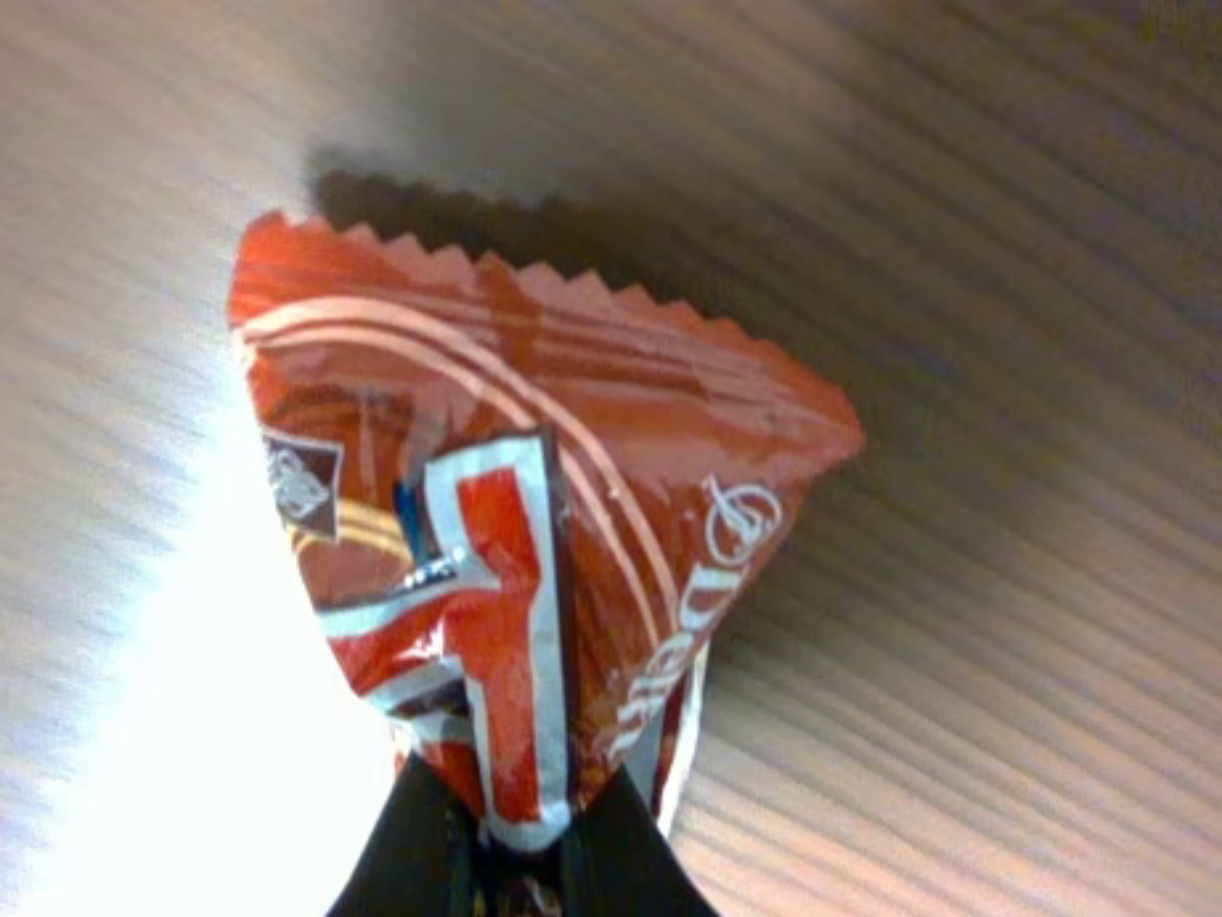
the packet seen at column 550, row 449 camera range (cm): 7.4
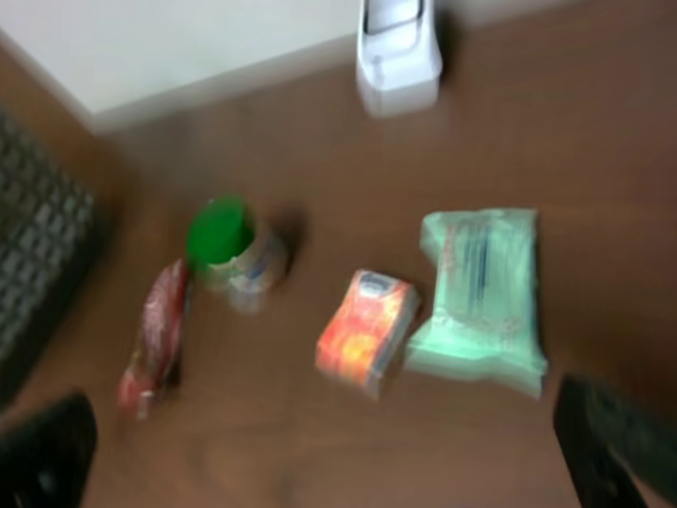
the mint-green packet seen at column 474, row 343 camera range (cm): 29.9
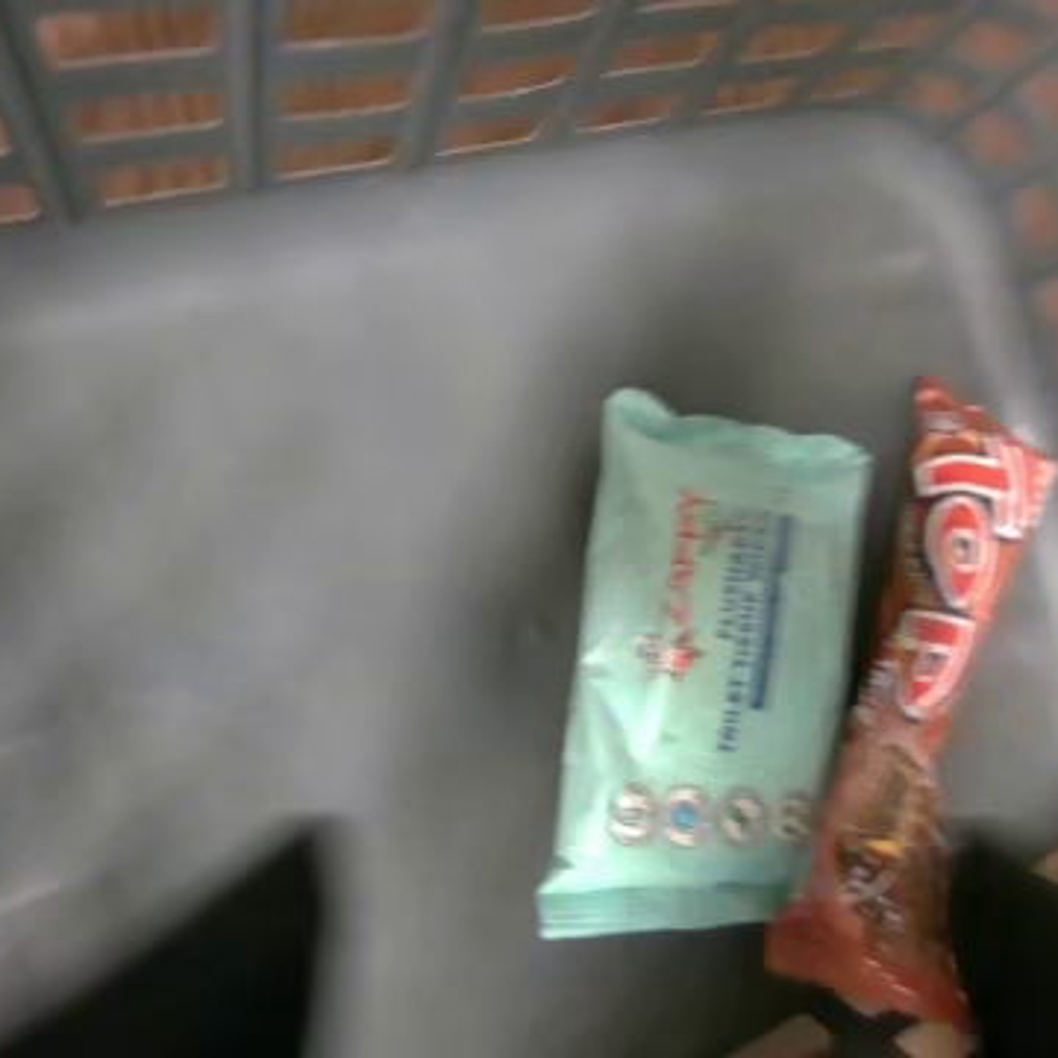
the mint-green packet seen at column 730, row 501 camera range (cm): 24.2
